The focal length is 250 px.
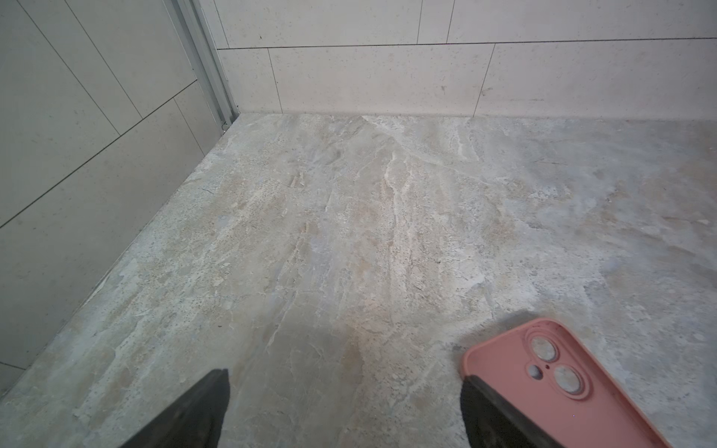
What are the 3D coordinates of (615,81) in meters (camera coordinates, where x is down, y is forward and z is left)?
(-0.192, 0.325, -0.350)

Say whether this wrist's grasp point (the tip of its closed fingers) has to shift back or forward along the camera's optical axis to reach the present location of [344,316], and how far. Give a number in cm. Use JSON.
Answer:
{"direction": "forward", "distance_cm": 8.9}

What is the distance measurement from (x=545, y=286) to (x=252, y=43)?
0.45 m

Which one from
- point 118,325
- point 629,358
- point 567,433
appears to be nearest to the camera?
point 567,433

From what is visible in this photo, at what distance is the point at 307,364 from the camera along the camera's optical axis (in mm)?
165

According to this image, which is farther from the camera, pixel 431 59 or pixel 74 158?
pixel 431 59

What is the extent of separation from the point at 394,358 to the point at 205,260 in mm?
177

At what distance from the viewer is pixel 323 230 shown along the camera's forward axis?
23.6 cm

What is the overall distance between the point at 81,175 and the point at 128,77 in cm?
11.9

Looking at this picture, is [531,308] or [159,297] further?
[159,297]

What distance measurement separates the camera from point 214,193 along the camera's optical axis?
282 millimetres

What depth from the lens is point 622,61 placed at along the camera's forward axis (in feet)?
1.02

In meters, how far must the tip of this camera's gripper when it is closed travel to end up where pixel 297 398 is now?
0.08

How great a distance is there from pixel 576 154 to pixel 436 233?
20.9 cm

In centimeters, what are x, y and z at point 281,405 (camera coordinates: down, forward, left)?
(9.4, 15.2, 3.9)

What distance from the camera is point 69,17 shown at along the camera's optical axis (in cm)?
23.3

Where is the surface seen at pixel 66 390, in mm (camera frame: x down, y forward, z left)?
(93, 164, 185)

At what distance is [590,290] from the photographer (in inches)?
7.27

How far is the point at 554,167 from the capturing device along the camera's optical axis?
0.27 m

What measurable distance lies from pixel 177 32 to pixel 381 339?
1.462 ft

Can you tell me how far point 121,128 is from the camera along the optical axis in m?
0.28

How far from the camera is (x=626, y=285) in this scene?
0.607 ft

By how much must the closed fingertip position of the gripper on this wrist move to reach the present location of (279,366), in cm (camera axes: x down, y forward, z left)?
(2.8, 7.1, 4.3)

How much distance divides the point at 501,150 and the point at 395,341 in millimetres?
257

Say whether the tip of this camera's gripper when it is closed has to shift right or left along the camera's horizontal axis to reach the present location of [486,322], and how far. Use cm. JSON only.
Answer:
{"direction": "right", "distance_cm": 9.9}

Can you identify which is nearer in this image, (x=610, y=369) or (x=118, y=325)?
(x=610, y=369)

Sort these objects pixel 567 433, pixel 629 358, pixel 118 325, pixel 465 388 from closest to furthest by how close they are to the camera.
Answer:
pixel 465 388, pixel 567 433, pixel 629 358, pixel 118 325
